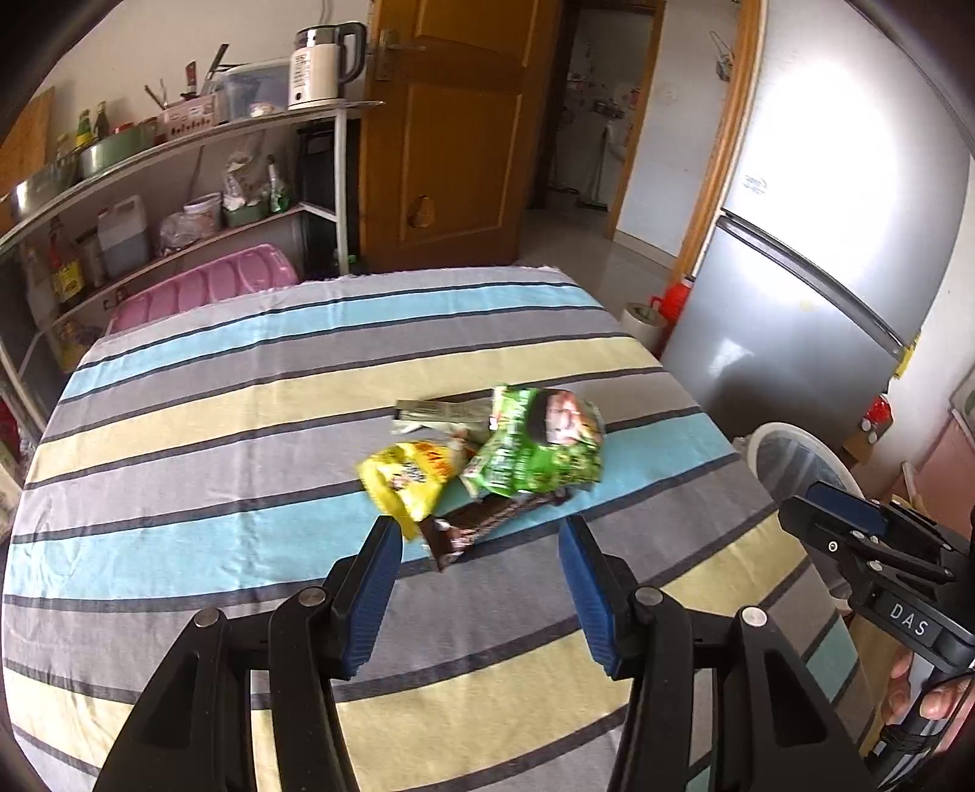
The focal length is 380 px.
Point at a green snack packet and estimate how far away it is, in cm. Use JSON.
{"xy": [546, 441], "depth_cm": 17.9}
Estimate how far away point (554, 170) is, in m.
2.56
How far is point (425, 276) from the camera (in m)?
0.36
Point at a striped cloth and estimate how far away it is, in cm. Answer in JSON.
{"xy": [191, 477], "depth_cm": 17.2}
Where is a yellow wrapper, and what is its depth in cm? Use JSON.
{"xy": [404, 479], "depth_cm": 17.5}
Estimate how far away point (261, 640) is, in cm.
6.3
